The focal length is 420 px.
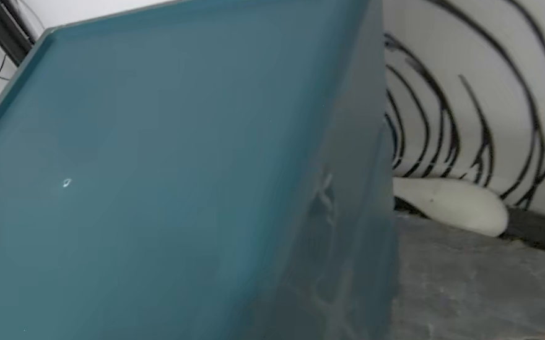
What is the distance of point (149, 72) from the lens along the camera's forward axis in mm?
182

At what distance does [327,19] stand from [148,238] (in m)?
0.096

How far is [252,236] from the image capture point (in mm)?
115

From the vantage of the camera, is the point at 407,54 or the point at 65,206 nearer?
the point at 65,206

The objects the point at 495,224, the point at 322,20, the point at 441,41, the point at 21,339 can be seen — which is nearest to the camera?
the point at 21,339

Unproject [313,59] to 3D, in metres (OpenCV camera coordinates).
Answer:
(0.011, -0.034, 0.156)

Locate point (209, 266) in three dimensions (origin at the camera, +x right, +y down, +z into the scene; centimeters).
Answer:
(-1.8, 2.5, 11.6)

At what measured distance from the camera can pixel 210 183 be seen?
13.5 centimetres

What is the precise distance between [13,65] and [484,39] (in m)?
0.564

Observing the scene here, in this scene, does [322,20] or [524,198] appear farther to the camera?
[524,198]

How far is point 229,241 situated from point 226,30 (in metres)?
0.098

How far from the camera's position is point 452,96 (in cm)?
33.7

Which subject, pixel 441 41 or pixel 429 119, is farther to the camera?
pixel 429 119

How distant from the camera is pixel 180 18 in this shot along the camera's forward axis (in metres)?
0.200

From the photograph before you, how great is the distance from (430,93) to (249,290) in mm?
271

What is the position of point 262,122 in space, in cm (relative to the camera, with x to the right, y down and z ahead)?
(-0.5, -1.4, 14.5)

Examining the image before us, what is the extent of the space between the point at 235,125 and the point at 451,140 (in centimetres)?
25.3

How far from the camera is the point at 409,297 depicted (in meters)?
0.325

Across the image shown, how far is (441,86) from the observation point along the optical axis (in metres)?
0.336

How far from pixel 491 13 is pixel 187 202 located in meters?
0.229

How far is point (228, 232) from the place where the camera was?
0.121m

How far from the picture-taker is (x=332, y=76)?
0.497ft

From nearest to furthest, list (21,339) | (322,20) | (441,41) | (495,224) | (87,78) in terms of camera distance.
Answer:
(21,339), (322,20), (87,78), (441,41), (495,224)
